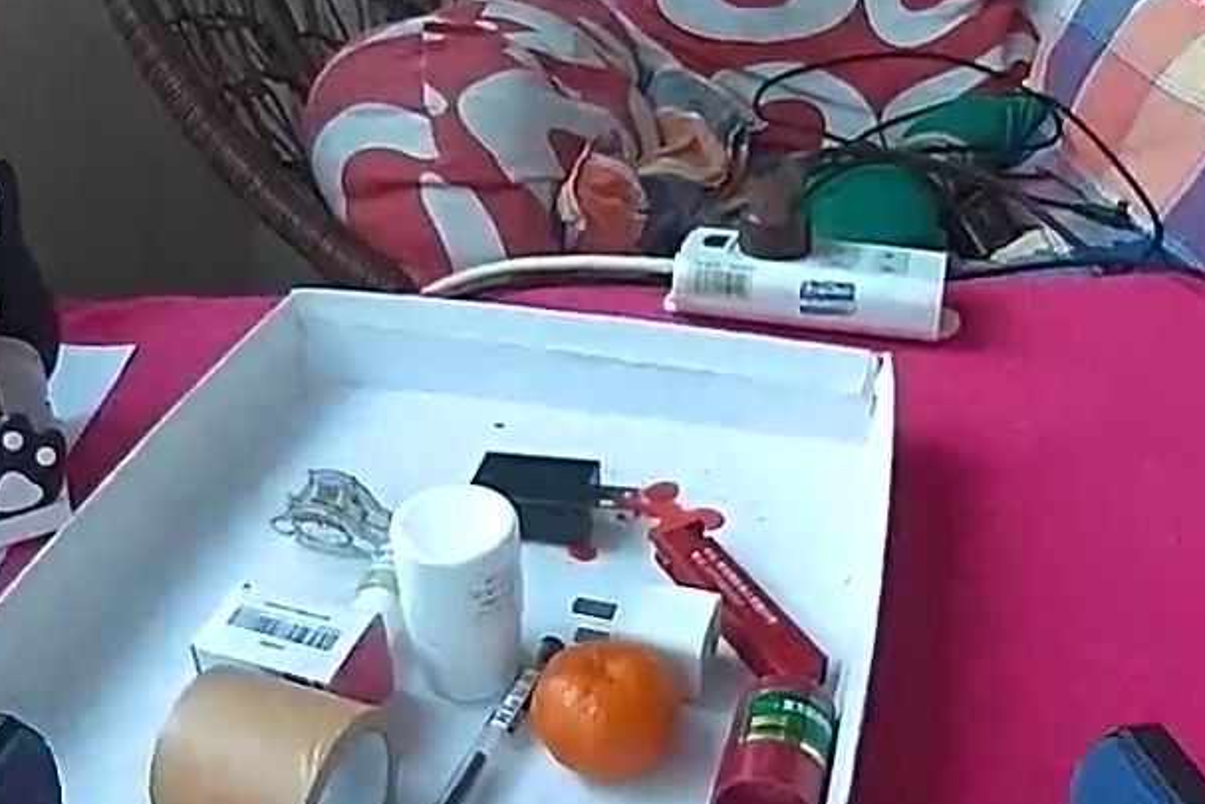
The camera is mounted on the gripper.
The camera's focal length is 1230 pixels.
Name the side of the power strip where the tape roll is, right or left.
A: left
B: right
-> A
Would the power strip need a longer hook than the white cup to pull it in to the camera?
A: yes
B: no
-> A
Which direction would be a mistaken instruction for sliding from the tape roll over to the power strip in this image, left or right?
A: right
B: left
-> B
Would the power strip need a longer hook than the red tube to pull it in to the camera?
A: no
B: yes
-> B
Would a gripper entering from the left border of the photo reach the cat stand located at (10, 263) sooner than one entering from the right border?
A: no
B: yes
-> B
Would the white cup have to move rightward in the image to sit directly above or below the red tube?
A: yes
B: no
-> A
